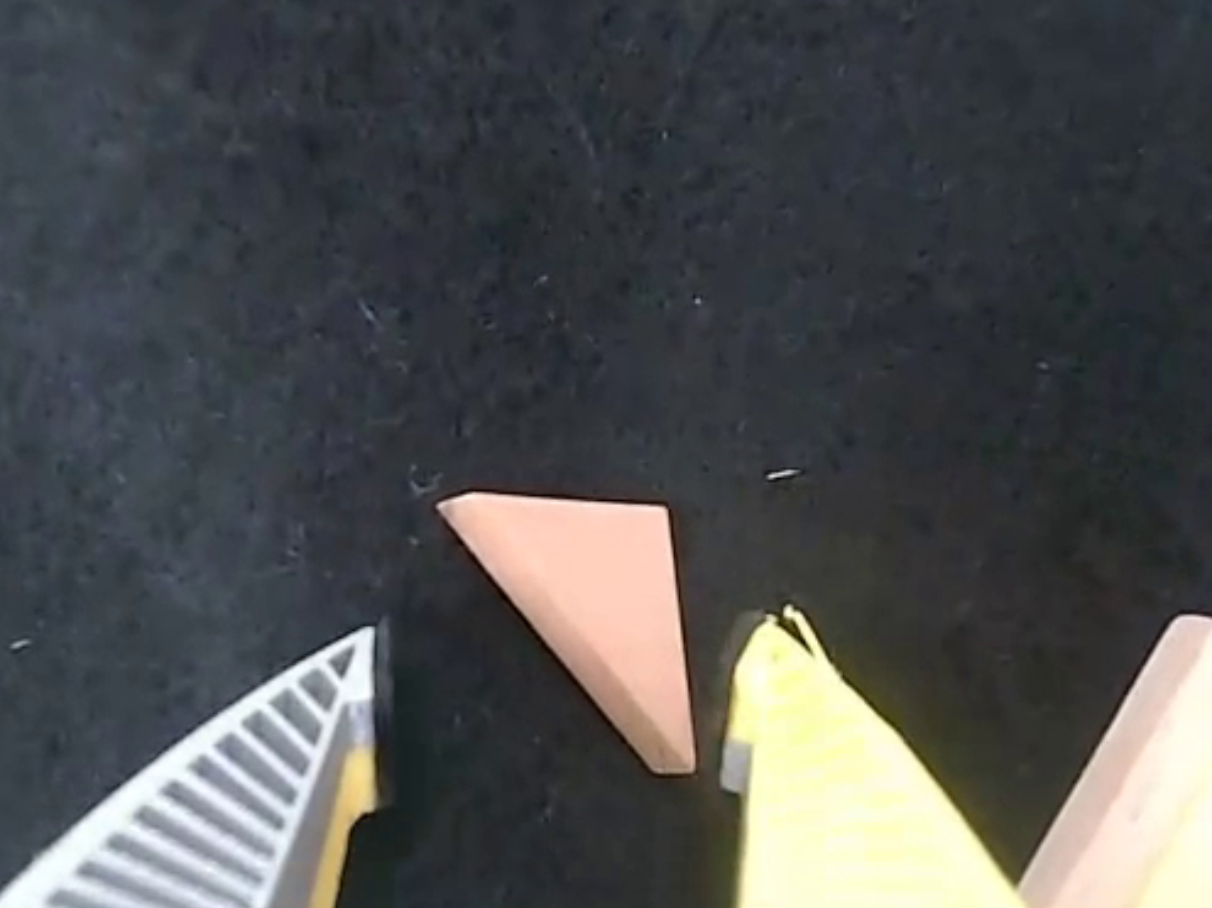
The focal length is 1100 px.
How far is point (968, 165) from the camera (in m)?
0.17
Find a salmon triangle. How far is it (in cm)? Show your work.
Pixel: (583, 595)
Opposite edges: (552, 648), (672, 549)
Size in the image = √((672 − 552)² + (648 − 549)²) = 156 px
Actual size ≈ 2.3 cm
Distance = focal length × actual size ÷ size in the image = 1100 × 2.3 ÷ 156 = 16.2 cm
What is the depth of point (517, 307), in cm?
16.6
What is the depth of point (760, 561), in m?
0.16
